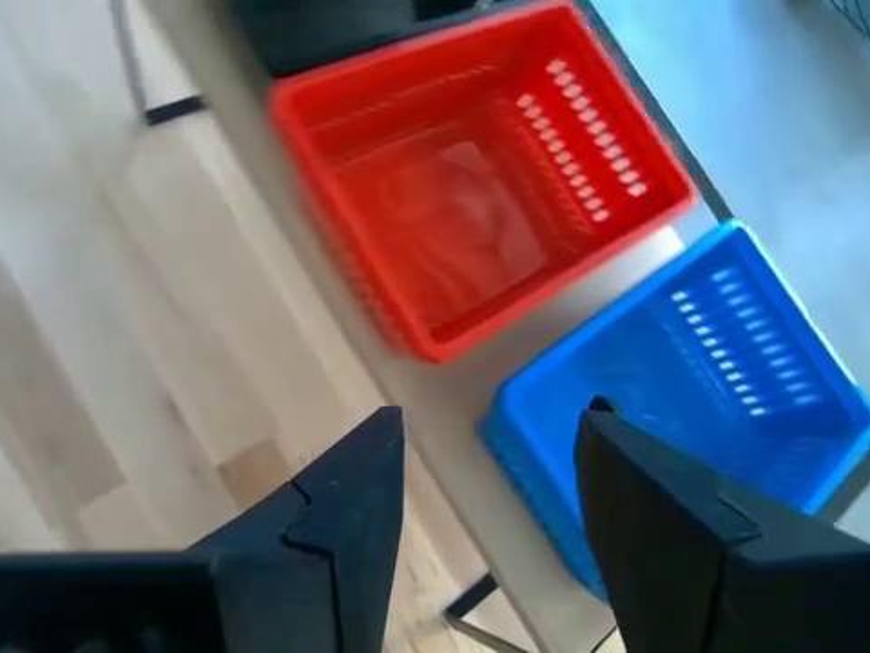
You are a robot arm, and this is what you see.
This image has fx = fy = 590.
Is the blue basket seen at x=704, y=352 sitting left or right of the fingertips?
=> right
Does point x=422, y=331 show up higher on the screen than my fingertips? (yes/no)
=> yes
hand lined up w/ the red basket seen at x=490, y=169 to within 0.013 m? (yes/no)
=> no
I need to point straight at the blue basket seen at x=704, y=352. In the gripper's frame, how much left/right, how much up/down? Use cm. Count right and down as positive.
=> (12.7, 6.3)
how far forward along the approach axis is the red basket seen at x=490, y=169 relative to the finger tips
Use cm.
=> 21.4
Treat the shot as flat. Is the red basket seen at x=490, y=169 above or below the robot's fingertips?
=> above
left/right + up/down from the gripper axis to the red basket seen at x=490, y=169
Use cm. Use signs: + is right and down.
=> (1.5, -2.6)
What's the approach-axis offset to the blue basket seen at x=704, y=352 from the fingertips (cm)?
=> 18.4
